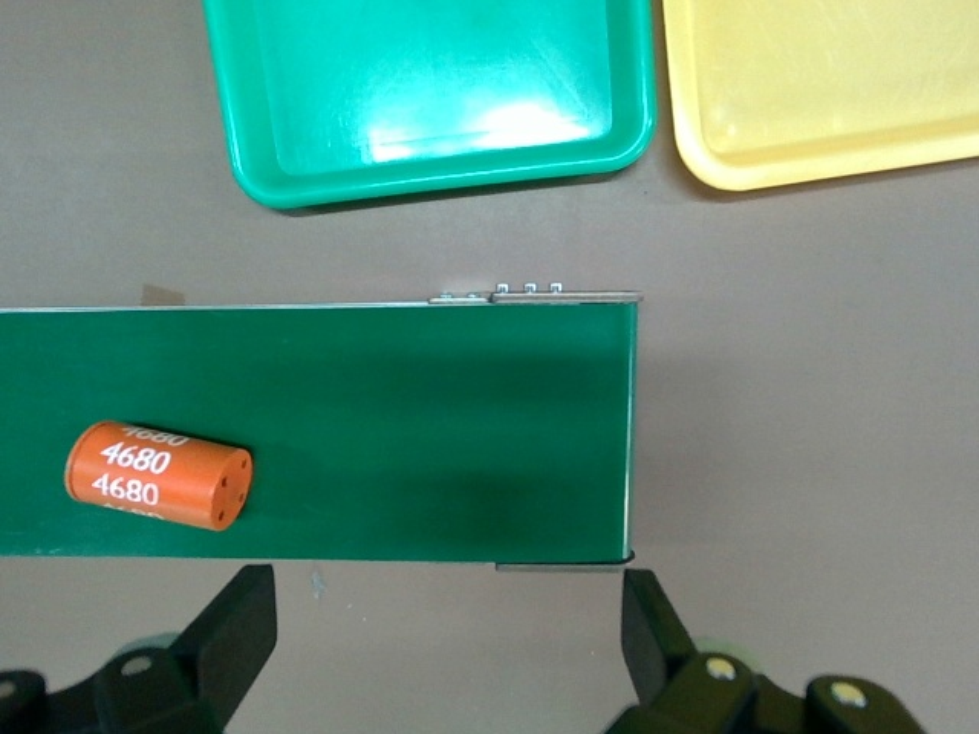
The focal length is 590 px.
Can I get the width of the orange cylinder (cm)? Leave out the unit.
4.4
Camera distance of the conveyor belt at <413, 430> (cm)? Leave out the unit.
33.0
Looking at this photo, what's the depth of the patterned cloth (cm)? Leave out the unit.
no patterned cloth visible
